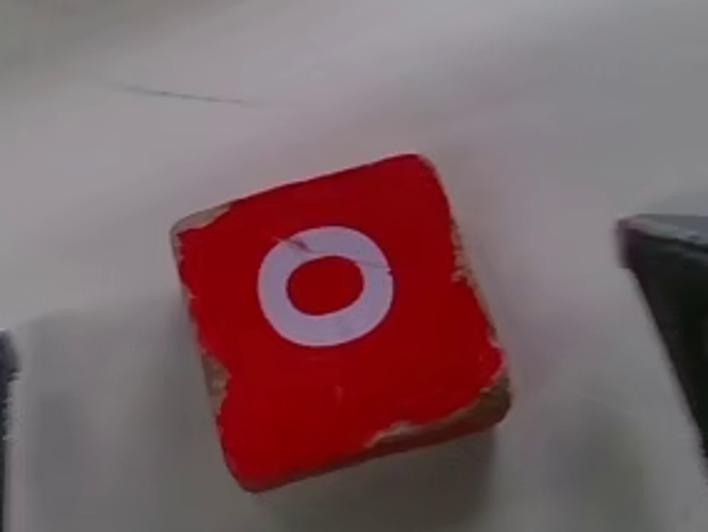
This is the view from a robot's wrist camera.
How far does the tile at column 339, row 314 lie from the point of view of this shot, in cm? Use a full sentence.

Seen from the camera, the tile at column 339, row 314 lies at a depth of 10.4 centimeters.

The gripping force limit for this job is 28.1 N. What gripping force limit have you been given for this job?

The gripping force limit is 28.1 N.

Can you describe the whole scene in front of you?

A worn red block with a white ring-shaped letter or number on it rests on a pale, whitish surface. Its paint is chipped along the edges, showing a brownish material underneath. Dark parts, probably my gripper's fingers, show at the left and right edges, and there is a thin dark line on the surface towards the upper left.

From where this photo was taken, how far away is the surface at column 450, row 490, in cm? Use a full sentence.

The surface at column 450, row 490 is at a depth of 11.3 centimeters.

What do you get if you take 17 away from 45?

28

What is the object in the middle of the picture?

It is a red block with chipped edges and a white O or zero on its face.

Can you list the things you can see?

I can see a red block marked with a white ring, a pale surface with a thin dark line on it, and dark parts at the left and right edges that are probably my gripper.

